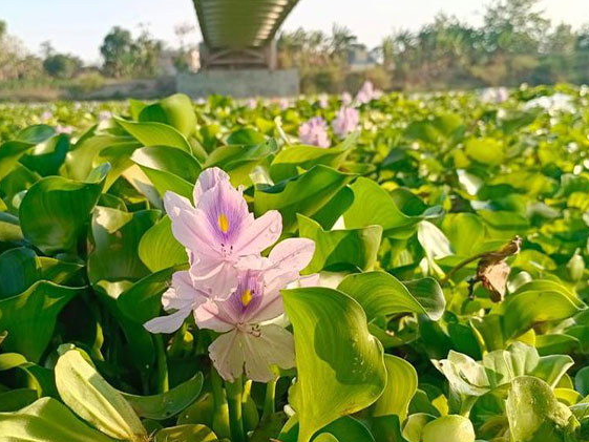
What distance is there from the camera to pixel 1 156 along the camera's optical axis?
1.18m

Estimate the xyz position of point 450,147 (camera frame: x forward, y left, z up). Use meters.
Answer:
(2.05, -0.45, 0.21)

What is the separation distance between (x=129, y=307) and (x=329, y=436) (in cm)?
26

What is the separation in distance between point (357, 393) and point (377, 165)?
157cm

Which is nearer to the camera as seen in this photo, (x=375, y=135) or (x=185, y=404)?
(x=185, y=404)

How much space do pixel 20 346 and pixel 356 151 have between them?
5.21 ft

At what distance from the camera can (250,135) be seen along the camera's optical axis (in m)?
1.35

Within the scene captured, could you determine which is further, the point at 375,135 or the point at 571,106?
the point at 571,106

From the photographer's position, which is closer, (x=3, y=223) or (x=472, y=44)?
(x=3, y=223)

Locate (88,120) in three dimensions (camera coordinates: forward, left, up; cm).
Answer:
(344, 102, 50)

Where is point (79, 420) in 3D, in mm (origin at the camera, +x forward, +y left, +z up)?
(517, 162, -150)

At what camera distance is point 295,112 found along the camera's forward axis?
3.63 metres

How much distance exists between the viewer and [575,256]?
1.17 m

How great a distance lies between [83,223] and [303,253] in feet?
1.29

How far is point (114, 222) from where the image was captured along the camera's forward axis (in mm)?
743

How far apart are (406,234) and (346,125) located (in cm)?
151

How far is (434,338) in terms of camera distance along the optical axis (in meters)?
0.77

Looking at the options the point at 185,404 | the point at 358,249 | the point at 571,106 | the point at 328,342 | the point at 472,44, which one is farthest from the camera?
the point at 472,44

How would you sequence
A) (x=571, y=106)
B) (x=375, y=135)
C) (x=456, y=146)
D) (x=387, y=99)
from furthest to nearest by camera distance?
(x=387, y=99) → (x=571, y=106) → (x=375, y=135) → (x=456, y=146)

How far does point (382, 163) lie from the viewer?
6.05 feet

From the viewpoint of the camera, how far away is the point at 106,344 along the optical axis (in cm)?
80

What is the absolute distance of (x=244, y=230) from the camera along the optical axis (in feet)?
1.63

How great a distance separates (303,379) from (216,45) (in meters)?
15.8
